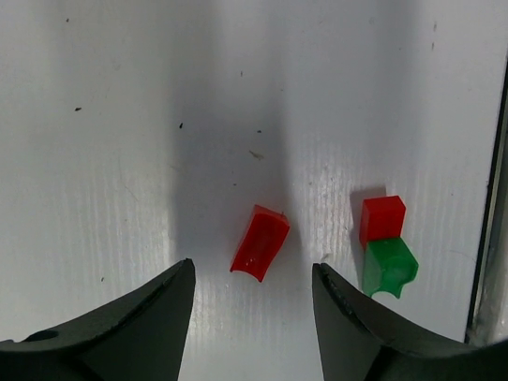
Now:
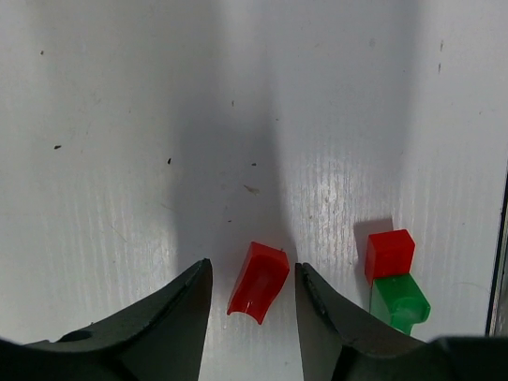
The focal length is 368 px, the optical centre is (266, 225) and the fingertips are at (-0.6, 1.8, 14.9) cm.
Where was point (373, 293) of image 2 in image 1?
[366, 254]
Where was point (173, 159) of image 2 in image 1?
[185, 124]
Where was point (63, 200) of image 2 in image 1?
[80, 160]
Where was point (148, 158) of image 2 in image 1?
[161, 123]
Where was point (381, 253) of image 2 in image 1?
[375, 216]
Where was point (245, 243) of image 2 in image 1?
[248, 206]
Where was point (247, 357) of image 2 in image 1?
[247, 315]
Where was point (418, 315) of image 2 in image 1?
[406, 274]
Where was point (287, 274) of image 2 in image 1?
[287, 233]
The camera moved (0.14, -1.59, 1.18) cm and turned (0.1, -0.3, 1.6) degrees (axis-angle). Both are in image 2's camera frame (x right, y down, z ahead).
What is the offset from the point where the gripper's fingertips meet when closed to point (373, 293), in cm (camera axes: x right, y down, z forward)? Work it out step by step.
Match in image 1: (366, 254)
Lens distortion: small
Corrected for the turn = (366, 254) rotated by (-0.1, 0.3, -1.6) degrees = (369, 252)
Shift in y = 252 - 293 = -41 px
Pixels from centre = 252 - 225 = 27 px
Depth = (focal length * move down - pixels from centre * move ahead) / shift = (368 * (-1.59) - 27 * 1.18) / (-41) = (-585.12 - 31.86) / (-41) = -616.98 / (-41) = 15.0 cm
Right of the camera = (x - centre x) * depth / focal length = (373 - 266) * 15.0 / 368 = 4.4 cm
Down from the camera = (y - centre y) * depth / focal length = (293 - 225) * 15.0 / 368 = 2.8 cm
From the fingertips = (right, down, depth) - fingertips = (4.4, 2.8, 15.0) - (-0.6, 1.8, 14.9) = (5.0, 1.0, 0.1) cm
If I closed now, would that point be between the fingertips? maybe
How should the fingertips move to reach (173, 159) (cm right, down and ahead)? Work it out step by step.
Match in image 1: (185, 124)
Lens distortion: small
Corrected for the turn = (185, 124) rotated by (-0.1, 0.3, -1.6) degrees = (184, 127)
Shift in y = 127 - 159 = -32 px
Pixels from centre = 127 - 225 = -98 px
Depth = (focal length * move down - pixels from centre * move ahead) / shift = (368 * (-1.59) - (-98) * 1.18) / (-32) = (-585.12 - (-115.64)) / (-32) = -469.48 / (-32) = 14.7 cm
Right of the camera = (x - centre x) * depth / focal length = (173 - 266) * 14.7 / 368 = -3.7 cm
Down from the camera = (y - centre y) * depth / focal length = (159 - 225) * 14.7 / 368 = -2.6 cm
From the fingertips = (right, down, depth) - fingertips = (-3.7, -2.6, 14.7) - (-0.6, 1.8, 14.9) = (-3.1, -4.4, -0.2) cm
If I closed now, would that point be between the fingertips? no
